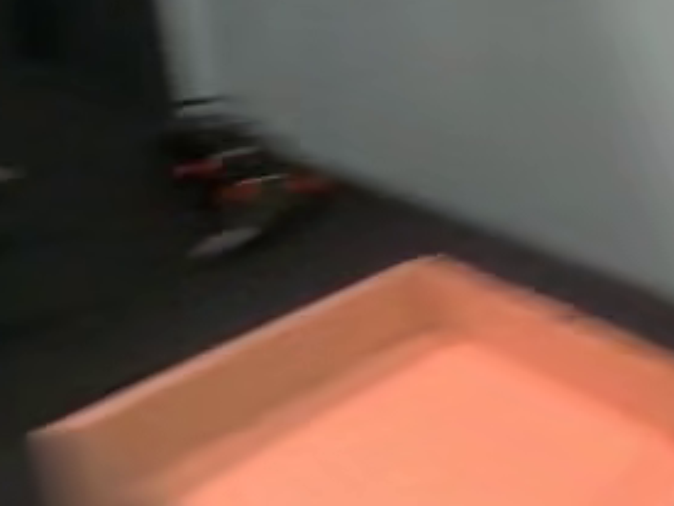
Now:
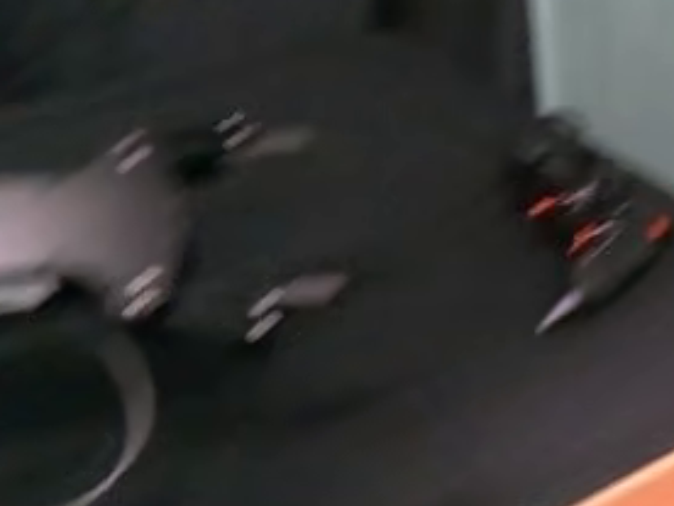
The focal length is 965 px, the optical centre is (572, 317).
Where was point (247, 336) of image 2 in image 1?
out of view
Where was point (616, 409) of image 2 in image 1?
[277, 307]
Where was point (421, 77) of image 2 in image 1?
[70, 90]
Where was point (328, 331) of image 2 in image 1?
out of view
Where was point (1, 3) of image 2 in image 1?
out of view
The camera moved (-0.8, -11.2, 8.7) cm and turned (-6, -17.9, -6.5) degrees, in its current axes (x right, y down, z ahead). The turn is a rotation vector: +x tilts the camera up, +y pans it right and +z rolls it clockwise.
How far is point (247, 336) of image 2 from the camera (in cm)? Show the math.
Same point in image 1: out of view, so can't triangulate
Estimated depth ≈ 34.5 cm
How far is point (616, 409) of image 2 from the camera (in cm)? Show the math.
Same point in image 1: (277, 307)
Lens distortion: small
Corrected for the turn = (277, 307) rotated by (6, 17.9, 6.5) degrees = (594, 192)
Parallax in y = 192 - 409 = -217 px
Pixels from centre = 192 - 317 = -125 px
Depth = (focal length × move down - pixels from centre × move ahead) / parallax = (965 × (-11.2) - (-125) × 8.7) / (-217) = (-10808 - (-1087.5)) / (-217) = -9720.5 / (-217) = 44.8 cm
